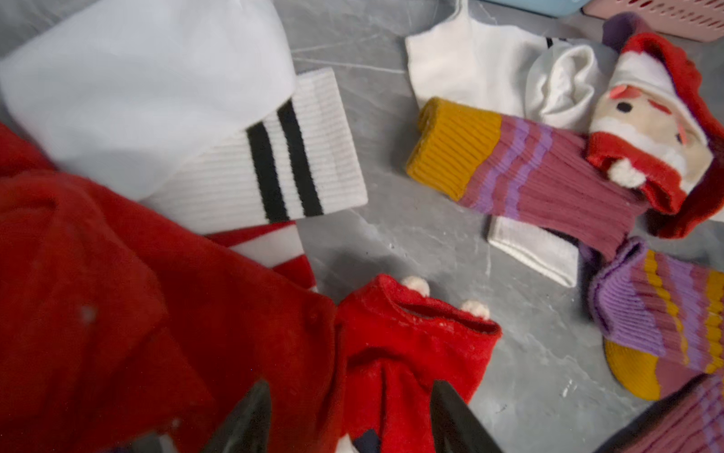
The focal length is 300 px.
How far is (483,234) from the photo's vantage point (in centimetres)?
19.3

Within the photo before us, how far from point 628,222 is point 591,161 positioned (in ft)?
0.18

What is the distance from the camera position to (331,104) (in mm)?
156

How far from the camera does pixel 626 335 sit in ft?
0.62

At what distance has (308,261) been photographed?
145 mm

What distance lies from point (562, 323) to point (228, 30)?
25.2 centimetres

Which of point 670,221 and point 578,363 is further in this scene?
point 670,221

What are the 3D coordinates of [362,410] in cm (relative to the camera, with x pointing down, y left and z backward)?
(7.8, 0.0, -13.9)

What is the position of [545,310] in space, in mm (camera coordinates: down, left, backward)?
(51, -119, -201)

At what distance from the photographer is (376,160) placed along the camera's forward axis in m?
0.17

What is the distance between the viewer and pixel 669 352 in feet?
0.63

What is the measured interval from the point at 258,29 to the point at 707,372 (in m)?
0.35

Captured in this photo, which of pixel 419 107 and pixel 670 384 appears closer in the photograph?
pixel 419 107

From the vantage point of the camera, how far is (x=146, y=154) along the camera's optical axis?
0.384 feet

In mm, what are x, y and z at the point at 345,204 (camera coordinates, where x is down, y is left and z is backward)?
(-11, 9, -157)

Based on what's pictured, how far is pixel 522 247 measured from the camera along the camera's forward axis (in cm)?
19.3

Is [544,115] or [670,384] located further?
[670,384]

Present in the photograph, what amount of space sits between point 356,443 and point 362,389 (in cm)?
2.4

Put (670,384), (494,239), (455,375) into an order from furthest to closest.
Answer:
1. (670,384)
2. (494,239)
3. (455,375)

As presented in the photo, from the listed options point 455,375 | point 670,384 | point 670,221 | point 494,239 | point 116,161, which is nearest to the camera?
point 116,161

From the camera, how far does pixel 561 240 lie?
8.16 inches

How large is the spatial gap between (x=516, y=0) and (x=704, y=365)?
27.9 centimetres

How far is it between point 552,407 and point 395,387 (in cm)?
11.7
